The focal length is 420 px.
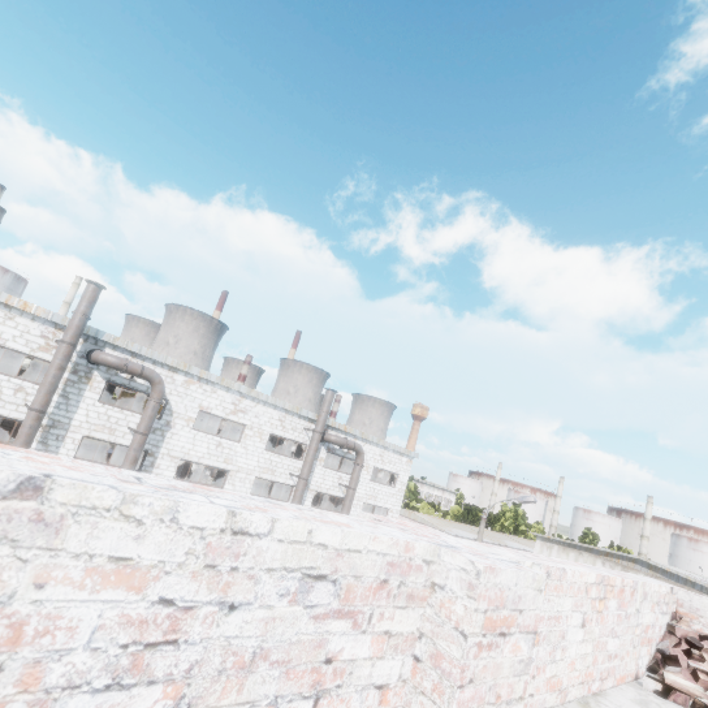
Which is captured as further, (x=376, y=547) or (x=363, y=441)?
(x=363, y=441)

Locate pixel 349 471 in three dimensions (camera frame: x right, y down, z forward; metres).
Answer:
(-0.51, 10.26, 35.59)

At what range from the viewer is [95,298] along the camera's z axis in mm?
16491

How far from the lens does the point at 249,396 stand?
2254 cm

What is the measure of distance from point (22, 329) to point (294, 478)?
15500 mm

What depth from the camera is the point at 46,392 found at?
15.3 metres

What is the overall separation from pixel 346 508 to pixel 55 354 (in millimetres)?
17971

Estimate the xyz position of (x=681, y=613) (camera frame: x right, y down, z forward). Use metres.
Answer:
(3.39, 2.72, 4.48)

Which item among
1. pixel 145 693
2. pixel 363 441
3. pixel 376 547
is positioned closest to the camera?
pixel 145 693

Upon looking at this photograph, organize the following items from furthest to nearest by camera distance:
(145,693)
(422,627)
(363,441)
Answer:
1. (363,441)
2. (422,627)
3. (145,693)

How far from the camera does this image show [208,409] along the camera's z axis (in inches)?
826

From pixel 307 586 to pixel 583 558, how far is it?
4437 cm

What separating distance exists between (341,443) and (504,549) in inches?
921

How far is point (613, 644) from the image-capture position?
3237 mm

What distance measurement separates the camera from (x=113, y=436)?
18.0 meters

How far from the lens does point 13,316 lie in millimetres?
15600

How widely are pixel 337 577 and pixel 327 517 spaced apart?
0.22m

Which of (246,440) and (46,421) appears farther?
(246,440)

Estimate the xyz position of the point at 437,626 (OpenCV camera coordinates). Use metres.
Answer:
(0.32, 1.08, 1.63)

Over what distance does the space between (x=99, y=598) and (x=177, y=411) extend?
20805 millimetres

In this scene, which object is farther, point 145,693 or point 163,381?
point 163,381

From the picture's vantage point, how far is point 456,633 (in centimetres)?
157

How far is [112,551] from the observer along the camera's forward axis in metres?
0.92
